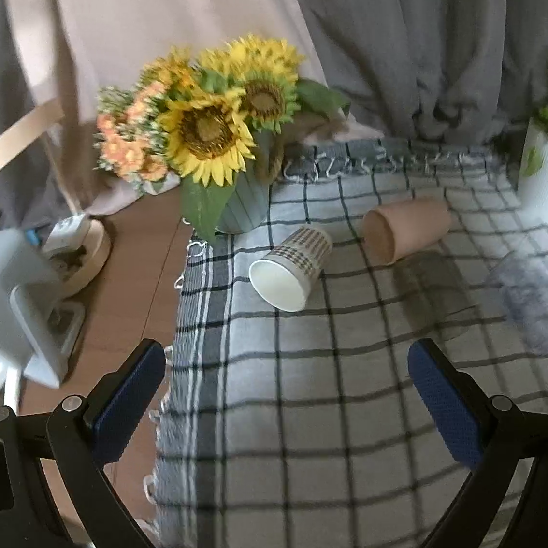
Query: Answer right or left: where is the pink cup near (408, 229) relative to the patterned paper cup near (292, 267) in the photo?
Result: right
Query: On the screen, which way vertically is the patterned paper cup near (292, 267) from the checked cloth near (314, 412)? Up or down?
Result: up
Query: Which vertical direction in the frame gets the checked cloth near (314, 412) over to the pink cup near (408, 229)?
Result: up
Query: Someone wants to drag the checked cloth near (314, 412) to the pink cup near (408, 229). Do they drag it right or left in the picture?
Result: right
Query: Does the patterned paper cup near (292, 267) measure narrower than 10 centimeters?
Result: yes
